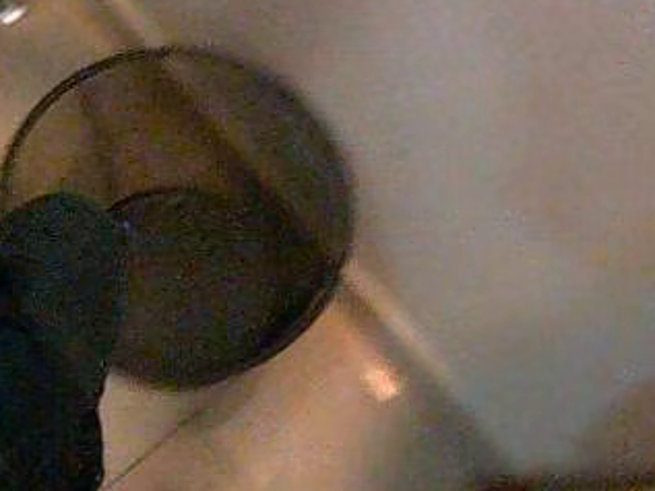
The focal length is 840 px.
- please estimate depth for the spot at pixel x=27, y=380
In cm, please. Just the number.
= 7.4
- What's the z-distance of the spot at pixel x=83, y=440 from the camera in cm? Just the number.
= 8.3
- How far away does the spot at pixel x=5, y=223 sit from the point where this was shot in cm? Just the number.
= 8.7
